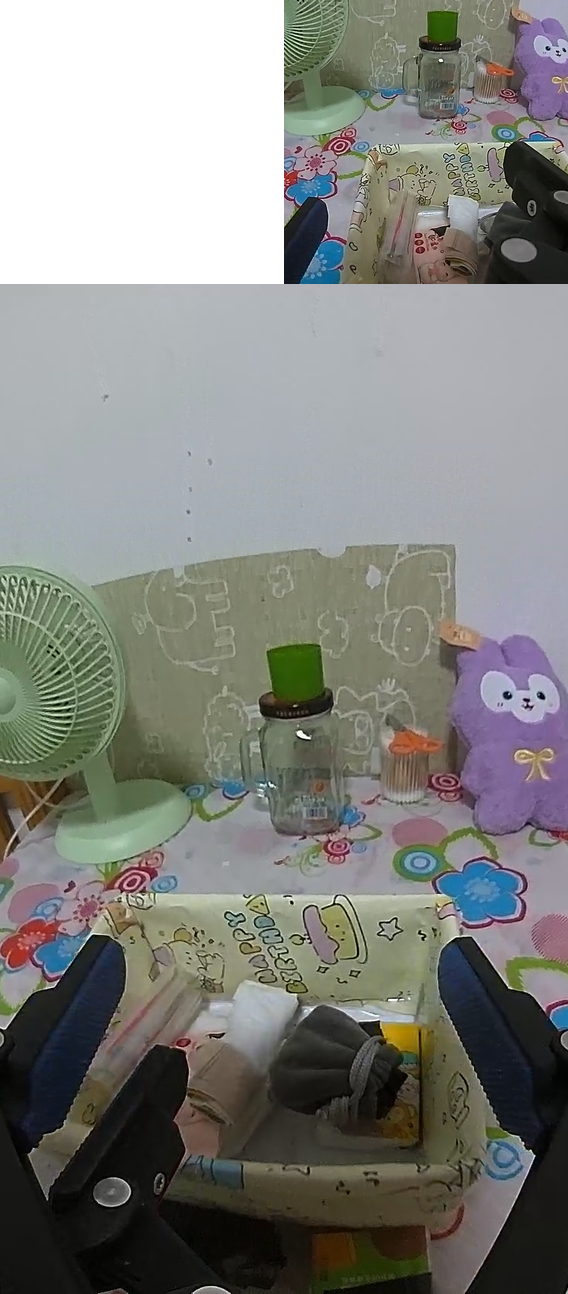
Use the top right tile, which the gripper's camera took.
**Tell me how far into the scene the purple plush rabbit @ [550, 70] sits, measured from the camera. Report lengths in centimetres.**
Roughly 48.3 cm

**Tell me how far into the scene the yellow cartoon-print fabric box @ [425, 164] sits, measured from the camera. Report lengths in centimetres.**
Roughly 26.6 cm

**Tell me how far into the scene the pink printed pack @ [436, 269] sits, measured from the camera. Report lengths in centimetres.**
Roughly 20.6 cm

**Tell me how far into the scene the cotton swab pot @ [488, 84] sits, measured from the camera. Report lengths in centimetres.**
Roughly 53.4 cm

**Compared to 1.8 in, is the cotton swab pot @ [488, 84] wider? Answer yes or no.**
Yes

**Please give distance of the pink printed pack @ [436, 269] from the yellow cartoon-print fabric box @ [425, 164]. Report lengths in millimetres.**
Roughly 102 mm

